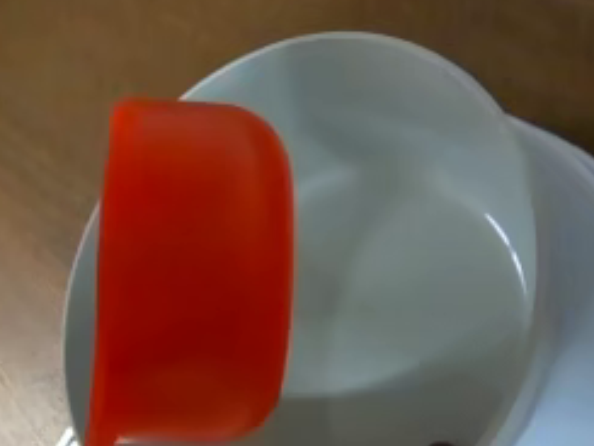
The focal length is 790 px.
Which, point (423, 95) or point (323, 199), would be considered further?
point (323, 199)

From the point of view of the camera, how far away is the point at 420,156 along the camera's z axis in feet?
0.672

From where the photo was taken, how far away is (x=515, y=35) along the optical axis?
26.5 cm

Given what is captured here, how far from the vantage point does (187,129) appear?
4.77 inches

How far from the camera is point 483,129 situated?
6.65 inches

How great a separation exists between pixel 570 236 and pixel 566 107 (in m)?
0.071

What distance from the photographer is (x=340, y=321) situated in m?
0.211

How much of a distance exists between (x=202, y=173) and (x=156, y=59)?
0.249 meters

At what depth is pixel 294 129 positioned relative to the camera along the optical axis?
209mm

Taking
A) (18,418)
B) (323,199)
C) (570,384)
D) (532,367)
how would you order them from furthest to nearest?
(18,418), (323,199), (570,384), (532,367)

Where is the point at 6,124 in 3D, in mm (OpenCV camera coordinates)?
(-154, -54, 404)

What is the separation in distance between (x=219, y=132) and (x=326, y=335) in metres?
0.101

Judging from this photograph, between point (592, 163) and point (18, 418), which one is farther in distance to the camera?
point (18, 418)

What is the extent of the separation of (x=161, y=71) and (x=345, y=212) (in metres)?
0.161

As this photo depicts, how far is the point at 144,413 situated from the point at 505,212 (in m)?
0.110

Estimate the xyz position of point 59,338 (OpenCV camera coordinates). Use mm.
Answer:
(-103, 50, 331)

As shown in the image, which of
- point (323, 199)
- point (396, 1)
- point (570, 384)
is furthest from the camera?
point (396, 1)

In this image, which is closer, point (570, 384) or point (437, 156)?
point (570, 384)

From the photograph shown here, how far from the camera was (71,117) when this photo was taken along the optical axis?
1.224 ft

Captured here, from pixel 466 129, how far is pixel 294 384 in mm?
77

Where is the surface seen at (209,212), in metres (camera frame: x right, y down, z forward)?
(-0.013, -0.002, 0.116)

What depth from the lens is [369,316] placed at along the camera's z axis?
20.7 centimetres

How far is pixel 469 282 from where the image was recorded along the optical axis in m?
0.197
